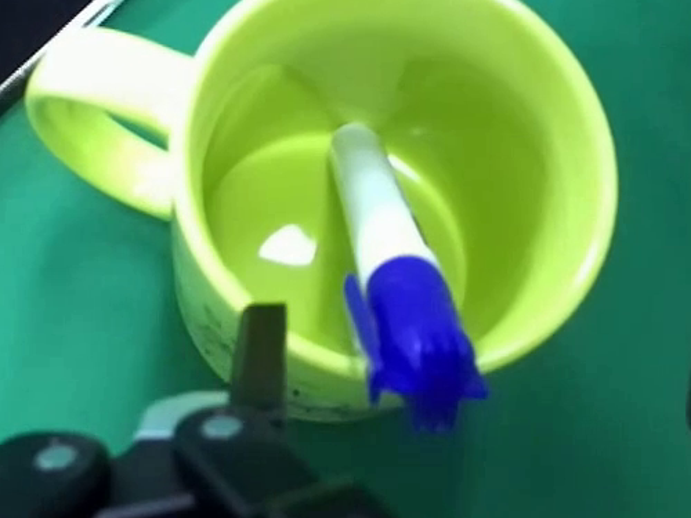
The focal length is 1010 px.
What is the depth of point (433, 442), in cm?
27.2
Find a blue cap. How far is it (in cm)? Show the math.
Location: (416, 347)
Endpoints: (369, 361), (463, 330)
Size in the image = √((463 − 369)² + (361 − 330)²) = 99 px
Real size ≈ 1.6 cm
Distance from the camera = focal length × real size / size in the image = 1010 × 1.6 / 99 = 16.3 cm
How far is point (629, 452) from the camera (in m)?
0.28
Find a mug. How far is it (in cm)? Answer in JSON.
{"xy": [386, 43], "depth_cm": 22.4}
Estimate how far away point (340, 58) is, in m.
0.23
